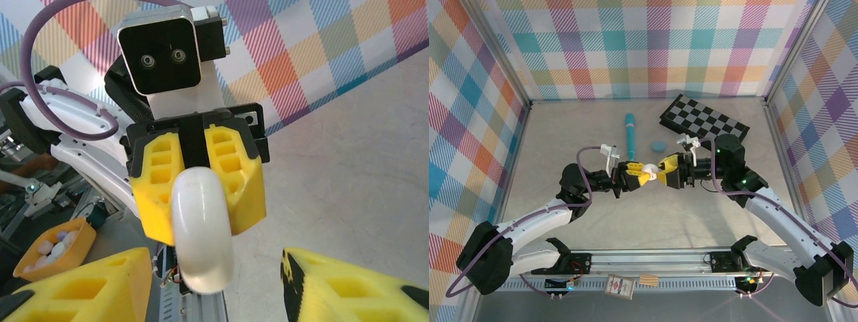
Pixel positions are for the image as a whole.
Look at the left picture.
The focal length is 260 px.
Relative to the gripper's current aim, how far over and up or down is the case at pixel (201, 228)? Use metres.
Answer: left: 0.005 metres, up: 0.010 metres
How far forward along the gripper's axis does the case at pixel (201, 228) sit relative to the gripper's fingertips? Use metres.
Answer: 0.006 metres
